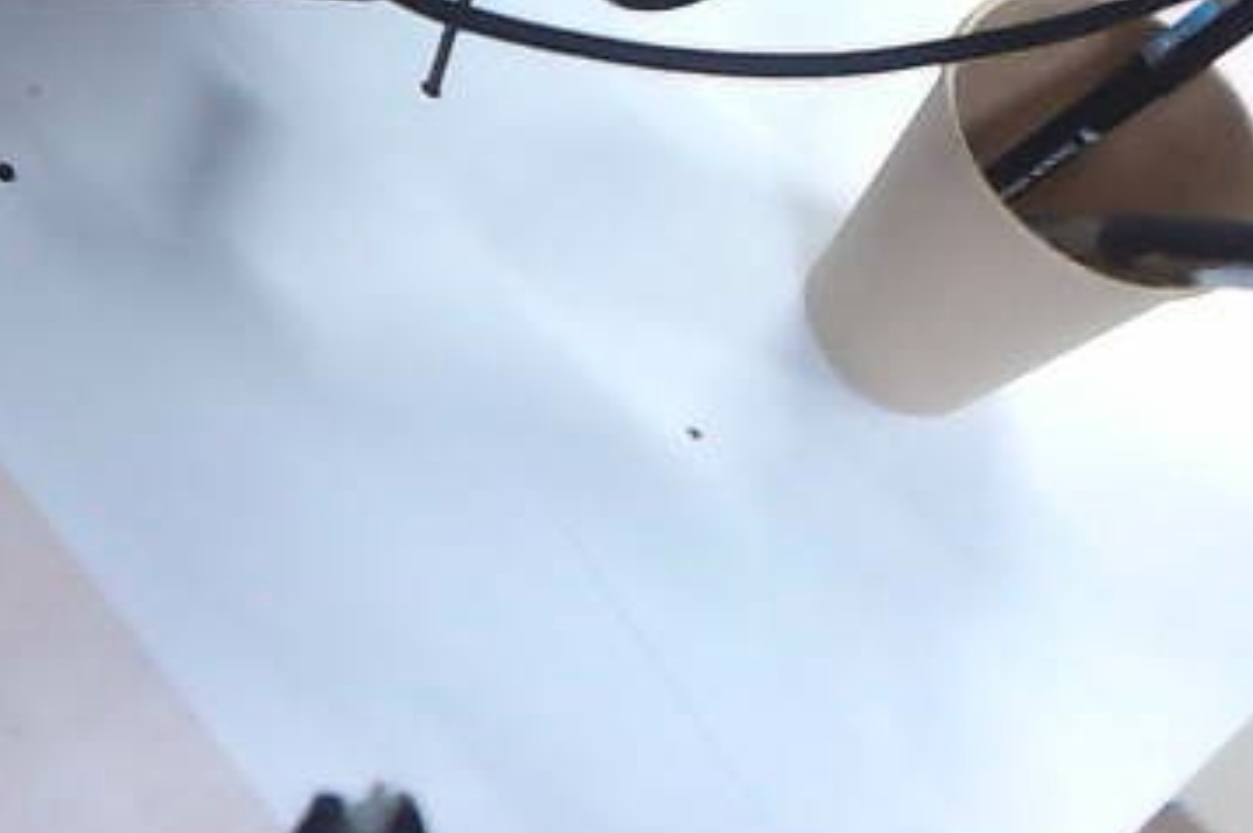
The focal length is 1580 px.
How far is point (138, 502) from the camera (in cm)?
33.3
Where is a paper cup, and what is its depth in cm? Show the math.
Position in the image: (943, 299)
Edge pixels: (811, 309), (1238, 99)
Apparent span = √((1238 − 811)² + (309 − 99)²) = 476 px
Physical span ≈ 10.8 cm
Distance = focal length × physical span ÷ apparent span = 1580 × 10.8 ÷ 476 = 35.8 cm
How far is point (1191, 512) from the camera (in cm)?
40.4
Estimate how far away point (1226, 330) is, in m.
0.44
